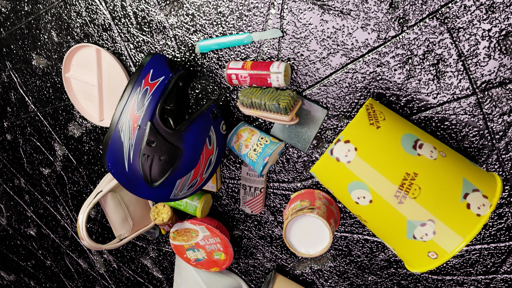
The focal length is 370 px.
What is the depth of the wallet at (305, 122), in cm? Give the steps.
Edges: (310, 101), (287, 143)
Real size across the line of sight ≈ 10.6 cm
Apparent size = √((310 - 287)² + (143 - 101)²) = 48 px
Distance = focal length · real size / apparent size = 370 · 10.6 / 48 = 81.7 cm
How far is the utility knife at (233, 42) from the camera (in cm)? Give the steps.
Edges: (195, 48), (280, 30)
Real size across the line of sight ≈ 18.9 cm
Apparent size = √((280 - 195)² + (48 - 30)²) = 87 px
Distance = focal length · real size / apparent size = 370 · 18.9 / 87 = 80.4 cm
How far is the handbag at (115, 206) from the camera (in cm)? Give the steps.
Edges: (131, 193), (92, 250)
Real size across the line of sight ≈ 19.3 cm
Apparent size = √((131 - 92)² + (250 - 193)²) = 69 px
Distance = focal length · real size / apparent size = 370 · 19.3 / 69 = 103.5 cm
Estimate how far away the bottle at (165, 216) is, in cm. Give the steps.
Edges: (154, 205), (172, 226)
Real size across the line of sight ≈ 8.0 cm
Apparent size = √((172 - 154)² + (226 - 205)²) = 28 px
Distance = focal length · real size / apparent size = 370 · 8.0 / 28 = 105.7 cm
